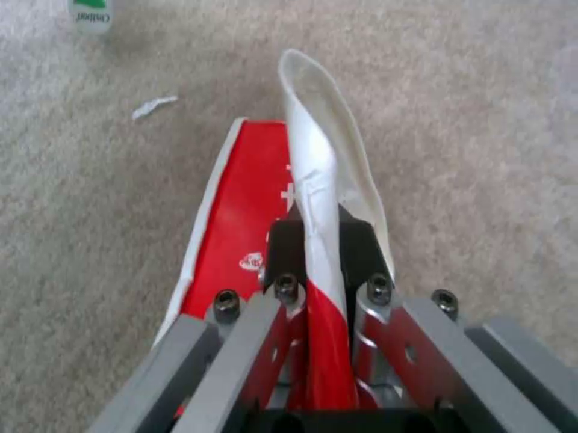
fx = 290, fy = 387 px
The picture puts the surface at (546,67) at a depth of eight inches.
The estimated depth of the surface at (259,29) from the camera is ten inches.
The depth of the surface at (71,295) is six inches.
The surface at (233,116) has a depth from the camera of eight inches.
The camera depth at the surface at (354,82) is nine inches.
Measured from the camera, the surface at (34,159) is eight inches away.
